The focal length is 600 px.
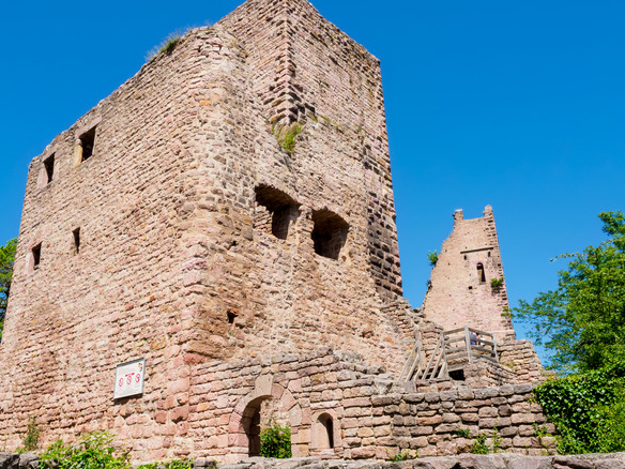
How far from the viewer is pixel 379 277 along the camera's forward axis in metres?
12.9

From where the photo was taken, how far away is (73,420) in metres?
10.6

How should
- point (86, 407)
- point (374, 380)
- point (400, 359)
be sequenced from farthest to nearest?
point (400, 359)
point (86, 407)
point (374, 380)

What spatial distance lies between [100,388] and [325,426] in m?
4.53

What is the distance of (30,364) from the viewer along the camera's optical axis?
12603 mm

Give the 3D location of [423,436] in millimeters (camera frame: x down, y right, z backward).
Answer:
(2388, 1309, -7198)

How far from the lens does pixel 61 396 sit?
11199 millimetres

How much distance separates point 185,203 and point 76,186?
4.69 meters

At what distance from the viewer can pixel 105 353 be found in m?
10.5

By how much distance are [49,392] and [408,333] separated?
7248 millimetres

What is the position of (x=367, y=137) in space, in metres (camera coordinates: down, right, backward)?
(-2.27, 1.29, -14.20)

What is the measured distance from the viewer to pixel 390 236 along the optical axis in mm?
13724

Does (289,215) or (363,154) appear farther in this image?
(363,154)

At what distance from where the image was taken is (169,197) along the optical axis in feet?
34.4

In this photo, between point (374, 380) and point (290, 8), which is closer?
point (374, 380)

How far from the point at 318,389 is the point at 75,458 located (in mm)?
3170

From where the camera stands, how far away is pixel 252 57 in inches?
512

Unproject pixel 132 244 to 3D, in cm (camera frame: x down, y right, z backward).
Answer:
(18, -329, -1093)

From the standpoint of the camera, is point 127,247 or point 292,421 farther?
point 127,247

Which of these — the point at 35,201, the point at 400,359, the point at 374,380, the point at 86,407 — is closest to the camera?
the point at 374,380

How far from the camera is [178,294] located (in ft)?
30.9

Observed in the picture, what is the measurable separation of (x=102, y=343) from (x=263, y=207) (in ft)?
12.3

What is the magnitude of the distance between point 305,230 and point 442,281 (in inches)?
766
